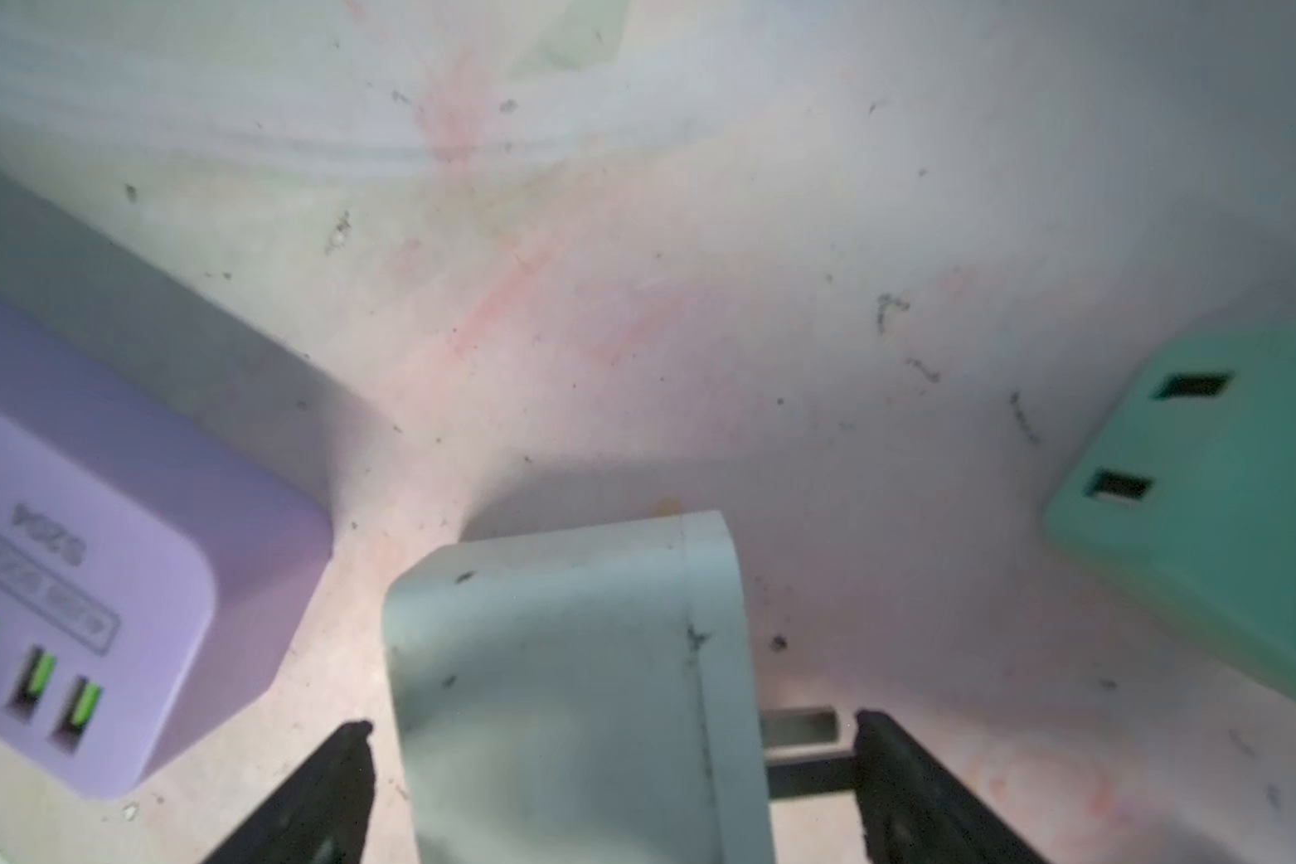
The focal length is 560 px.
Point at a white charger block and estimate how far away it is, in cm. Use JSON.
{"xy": [566, 643], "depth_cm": 8.4}
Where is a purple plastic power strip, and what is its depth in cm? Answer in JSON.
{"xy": [85, 571], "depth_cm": 9.4}
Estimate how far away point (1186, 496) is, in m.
0.081
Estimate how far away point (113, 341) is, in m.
0.124
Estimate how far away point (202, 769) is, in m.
0.129
